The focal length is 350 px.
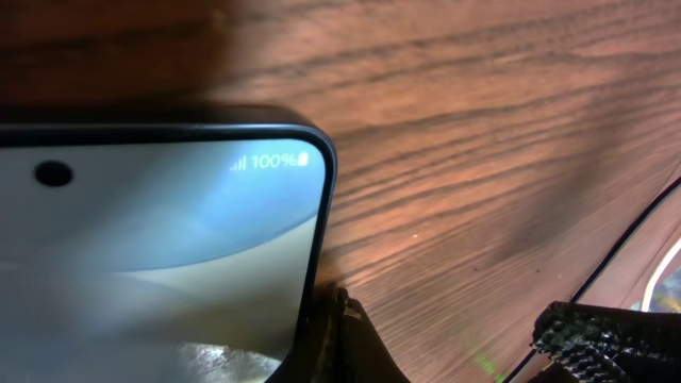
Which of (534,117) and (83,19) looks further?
(534,117)

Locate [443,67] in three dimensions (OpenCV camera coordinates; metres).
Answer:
(0.021, -0.026, 0.073)

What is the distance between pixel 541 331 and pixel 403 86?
0.121 meters

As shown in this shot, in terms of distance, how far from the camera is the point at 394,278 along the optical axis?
0.108 metres

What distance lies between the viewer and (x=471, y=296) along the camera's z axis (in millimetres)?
152

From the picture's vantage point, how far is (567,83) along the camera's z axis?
101 mm

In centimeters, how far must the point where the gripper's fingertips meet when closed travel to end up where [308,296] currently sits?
2.0

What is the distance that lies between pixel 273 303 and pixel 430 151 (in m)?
0.051

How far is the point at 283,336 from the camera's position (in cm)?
8.2

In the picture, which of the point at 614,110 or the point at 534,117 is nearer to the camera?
the point at 534,117

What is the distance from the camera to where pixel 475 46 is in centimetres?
7.4

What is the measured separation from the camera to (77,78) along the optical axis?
4.2 cm

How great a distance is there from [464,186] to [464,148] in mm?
14

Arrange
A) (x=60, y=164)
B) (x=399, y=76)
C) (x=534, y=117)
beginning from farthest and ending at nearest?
(x=534, y=117), (x=399, y=76), (x=60, y=164)

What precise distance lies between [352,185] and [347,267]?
26mm

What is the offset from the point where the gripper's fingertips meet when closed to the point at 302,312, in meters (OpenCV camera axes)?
(-0.008, -0.006, -0.014)

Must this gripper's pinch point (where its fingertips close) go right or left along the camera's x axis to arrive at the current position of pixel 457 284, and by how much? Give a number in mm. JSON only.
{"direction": "right", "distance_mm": 46}

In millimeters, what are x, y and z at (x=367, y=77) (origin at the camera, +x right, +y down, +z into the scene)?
(5, -21, 64)

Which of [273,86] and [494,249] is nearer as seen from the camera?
[273,86]

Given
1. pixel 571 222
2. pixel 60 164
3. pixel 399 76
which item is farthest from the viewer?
pixel 571 222

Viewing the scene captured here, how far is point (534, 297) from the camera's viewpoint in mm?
207

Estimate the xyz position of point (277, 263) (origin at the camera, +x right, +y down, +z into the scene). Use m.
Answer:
(-0.012, 0.013, 0.065)

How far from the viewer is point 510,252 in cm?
14.8

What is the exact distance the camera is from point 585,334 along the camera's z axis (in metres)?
0.130

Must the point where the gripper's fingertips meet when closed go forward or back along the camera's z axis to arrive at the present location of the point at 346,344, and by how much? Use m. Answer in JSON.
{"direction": "back", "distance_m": 0.026}

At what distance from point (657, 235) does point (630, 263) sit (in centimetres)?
3.4

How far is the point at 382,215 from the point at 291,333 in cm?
3.6
